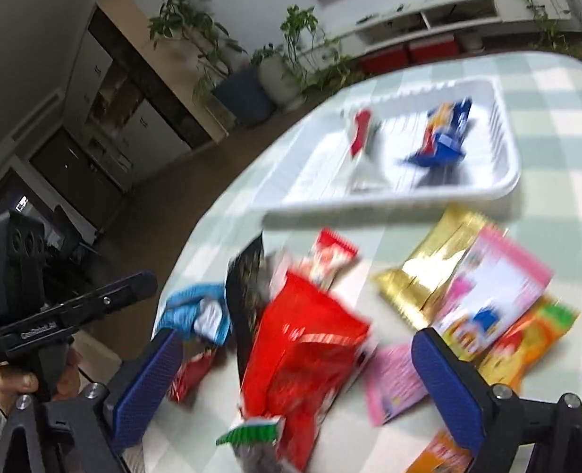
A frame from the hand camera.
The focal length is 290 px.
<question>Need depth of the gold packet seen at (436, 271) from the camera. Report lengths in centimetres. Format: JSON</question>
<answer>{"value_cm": 16.6}</answer>
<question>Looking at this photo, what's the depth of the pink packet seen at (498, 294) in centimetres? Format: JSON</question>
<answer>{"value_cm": 12.5}</answer>
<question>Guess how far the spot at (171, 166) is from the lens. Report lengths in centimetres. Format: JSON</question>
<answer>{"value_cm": 359.5}</answer>
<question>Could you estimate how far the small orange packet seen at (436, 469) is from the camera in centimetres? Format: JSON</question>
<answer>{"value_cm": 9.4}</answer>
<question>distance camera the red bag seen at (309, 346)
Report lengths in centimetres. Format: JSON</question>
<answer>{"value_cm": 14.0}</answer>
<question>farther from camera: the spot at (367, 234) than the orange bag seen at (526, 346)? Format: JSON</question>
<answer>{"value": true}</answer>
